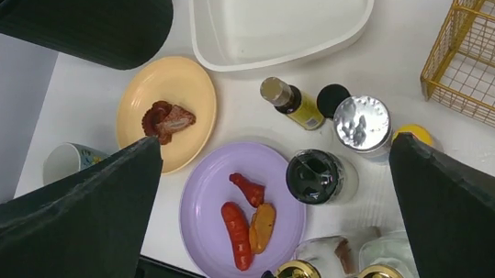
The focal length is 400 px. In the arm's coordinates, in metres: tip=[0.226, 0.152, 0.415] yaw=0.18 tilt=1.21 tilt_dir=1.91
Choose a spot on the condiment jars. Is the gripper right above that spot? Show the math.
Condiment jars: pixel (361, 123)
Where the gripper would land: (398, 194)
Error right in the image ≈ -0.014 m
Error up in the image ≈ 0.062 m
Image right, in the arm's axes = (cos(yaw), sin(yaw)) = (cos(0.18), sin(0.18)) = (0.984, 0.179)
Image up, in the arm's axes = (-sin(yaw), cos(yaw)) = (-0.179, 0.984)
Move = error right × image right + error up × image up = -0.014 × (0.984, 0.179) + 0.062 × (-0.179, 0.984) = (-0.025, 0.059) m
Target = tip + move = (0.226, 0.152) + (-0.025, 0.059) = (0.201, 0.211) m
Distance to move = √((-0.025)² + 0.059²) = 0.064 m
Lined up (within 0.02 m)? 0.064 ≥ 0.02, so no
